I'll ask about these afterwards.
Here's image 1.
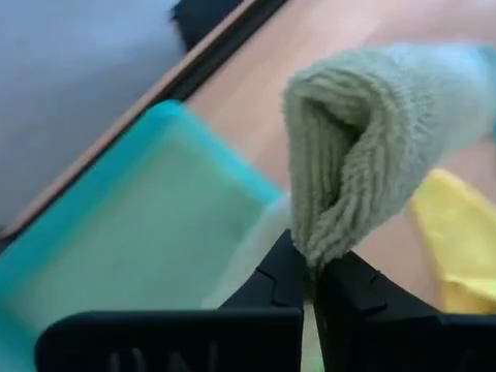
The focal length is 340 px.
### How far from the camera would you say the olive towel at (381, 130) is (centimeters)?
~8.2 cm

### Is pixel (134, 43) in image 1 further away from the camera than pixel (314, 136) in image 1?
Yes

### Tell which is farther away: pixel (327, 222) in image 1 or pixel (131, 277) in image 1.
Pixel (131, 277) in image 1

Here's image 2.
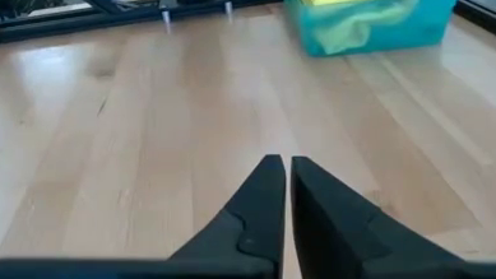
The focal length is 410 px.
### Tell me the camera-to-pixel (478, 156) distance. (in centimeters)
~32.4 cm

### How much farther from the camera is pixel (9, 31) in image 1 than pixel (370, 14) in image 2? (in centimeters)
85.6 cm

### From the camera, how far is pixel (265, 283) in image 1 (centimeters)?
~6.9 cm

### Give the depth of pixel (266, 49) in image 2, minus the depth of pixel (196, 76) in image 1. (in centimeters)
15.3 cm

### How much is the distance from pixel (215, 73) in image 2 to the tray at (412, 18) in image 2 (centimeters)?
~24.4 cm

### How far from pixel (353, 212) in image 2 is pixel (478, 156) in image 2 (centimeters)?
~29.4 cm

